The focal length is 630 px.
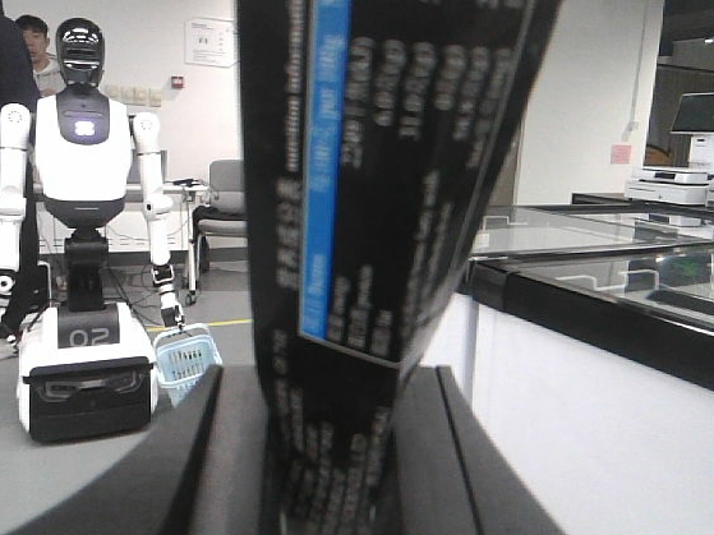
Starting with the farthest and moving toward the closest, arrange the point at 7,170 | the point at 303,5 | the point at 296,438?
the point at 7,170, the point at 296,438, the point at 303,5

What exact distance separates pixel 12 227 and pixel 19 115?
370 mm

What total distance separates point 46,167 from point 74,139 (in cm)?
13.3

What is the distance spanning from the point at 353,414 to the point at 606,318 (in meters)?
1.047

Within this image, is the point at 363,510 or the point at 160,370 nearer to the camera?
the point at 363,510

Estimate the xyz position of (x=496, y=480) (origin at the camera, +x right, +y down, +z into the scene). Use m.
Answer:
(0.018, 0.028, 0.084)

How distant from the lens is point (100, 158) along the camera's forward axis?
2051 millimetres

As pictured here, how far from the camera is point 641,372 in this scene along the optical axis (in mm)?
999

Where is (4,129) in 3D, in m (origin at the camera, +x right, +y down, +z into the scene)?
(-1.149, -0.450, 2.009)

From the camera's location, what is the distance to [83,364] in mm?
2102

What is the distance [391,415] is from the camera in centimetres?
8.1

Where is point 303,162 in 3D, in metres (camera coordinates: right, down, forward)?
(-0.005, -0.011, 0.063)

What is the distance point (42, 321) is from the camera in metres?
2.147

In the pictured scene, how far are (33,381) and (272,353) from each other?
224.5cm

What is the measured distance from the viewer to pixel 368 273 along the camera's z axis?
6.7 centimetres

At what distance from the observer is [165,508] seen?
0.071m

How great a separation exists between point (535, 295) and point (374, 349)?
3.757ft

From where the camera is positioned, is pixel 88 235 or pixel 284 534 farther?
pixel 88 235

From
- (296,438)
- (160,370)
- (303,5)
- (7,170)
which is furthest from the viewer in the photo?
(160,370)

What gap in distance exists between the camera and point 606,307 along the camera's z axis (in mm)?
1046

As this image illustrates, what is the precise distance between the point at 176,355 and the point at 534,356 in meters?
1.475

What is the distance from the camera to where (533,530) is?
0.245 feet
